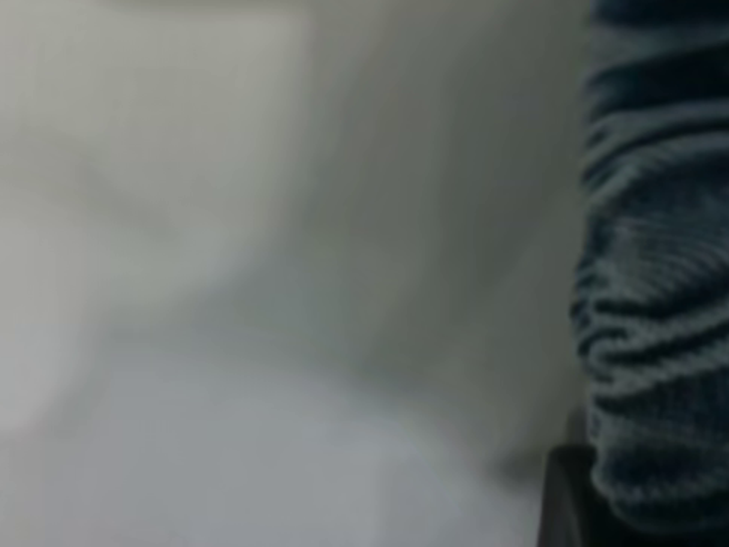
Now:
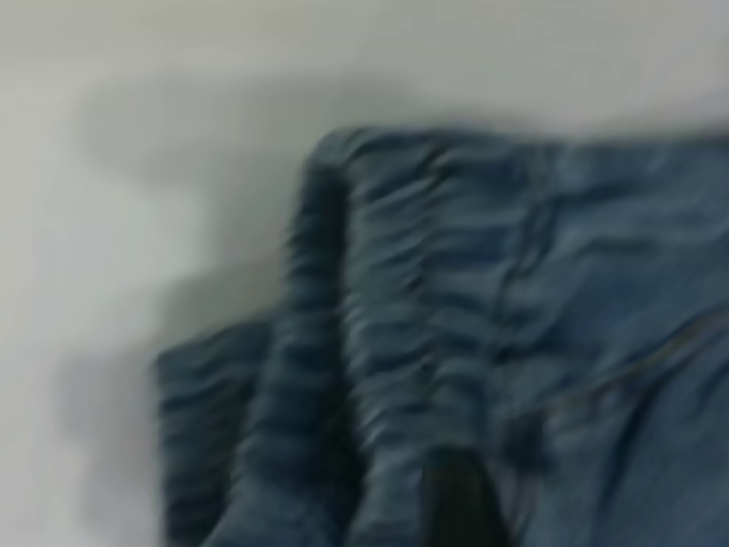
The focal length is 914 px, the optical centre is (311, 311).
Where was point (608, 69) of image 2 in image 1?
out of view
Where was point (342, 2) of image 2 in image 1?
out of view
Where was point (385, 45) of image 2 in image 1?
out of view
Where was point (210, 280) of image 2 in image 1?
out of view
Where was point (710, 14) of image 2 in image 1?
out of view
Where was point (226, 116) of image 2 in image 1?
out of view
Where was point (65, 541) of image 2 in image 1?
out of view
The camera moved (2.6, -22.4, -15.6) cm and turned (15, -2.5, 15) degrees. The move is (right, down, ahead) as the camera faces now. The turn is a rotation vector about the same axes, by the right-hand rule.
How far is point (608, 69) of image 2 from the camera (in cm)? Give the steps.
In image 1: out of view, so can't triangulate
Estimated depth ≈ 25.7 cm
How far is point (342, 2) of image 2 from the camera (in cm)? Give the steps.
In image 1: out of view, so can't triangulate
Estimated depth ≈ 24.8 cm
